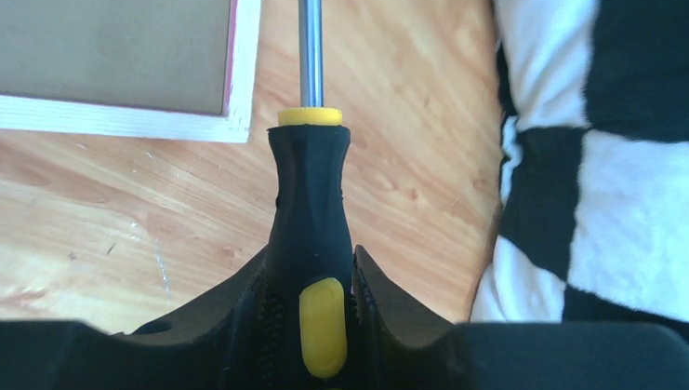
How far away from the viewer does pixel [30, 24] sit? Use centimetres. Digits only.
17

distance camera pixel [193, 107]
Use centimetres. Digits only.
22

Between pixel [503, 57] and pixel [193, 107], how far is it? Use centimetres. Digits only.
31

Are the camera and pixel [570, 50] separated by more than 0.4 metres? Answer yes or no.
no

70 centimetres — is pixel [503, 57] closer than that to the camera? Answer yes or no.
yes

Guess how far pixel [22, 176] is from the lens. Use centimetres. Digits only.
18

